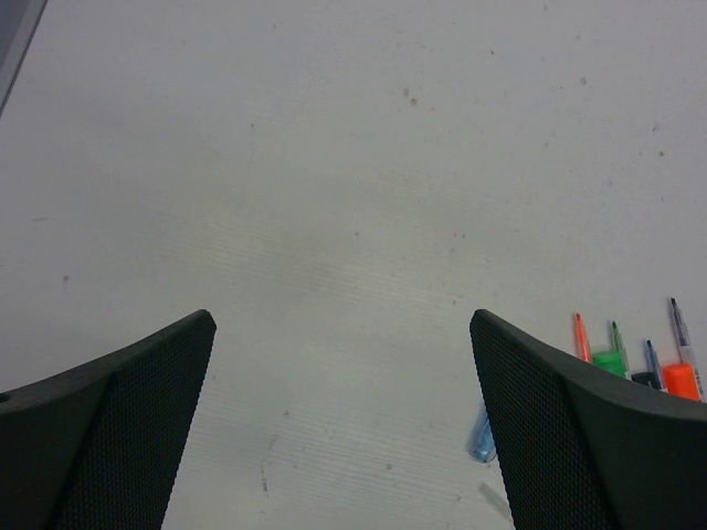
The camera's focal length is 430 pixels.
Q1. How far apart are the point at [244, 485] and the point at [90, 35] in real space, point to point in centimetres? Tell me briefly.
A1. 37.6 centimetres

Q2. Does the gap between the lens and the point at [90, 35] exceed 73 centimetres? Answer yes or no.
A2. no

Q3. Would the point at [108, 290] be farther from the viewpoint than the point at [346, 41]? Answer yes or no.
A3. no

